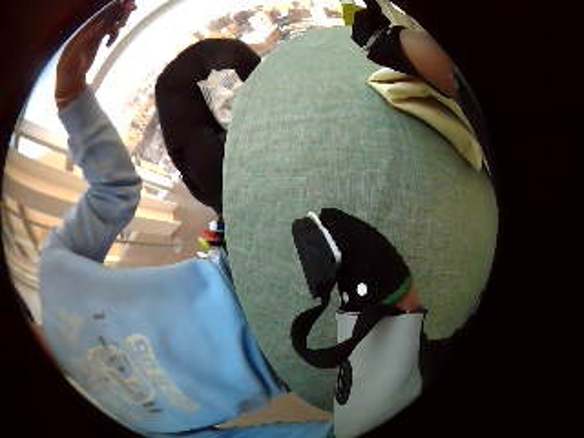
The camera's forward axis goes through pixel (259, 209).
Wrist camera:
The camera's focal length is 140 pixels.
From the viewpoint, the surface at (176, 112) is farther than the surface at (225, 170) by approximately 17.8 cm.
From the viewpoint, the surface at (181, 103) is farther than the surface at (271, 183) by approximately 20.6 cm.
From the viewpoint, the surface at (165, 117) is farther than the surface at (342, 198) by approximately 24.5 cm.
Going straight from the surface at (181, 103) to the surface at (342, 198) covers 52.2 cm.
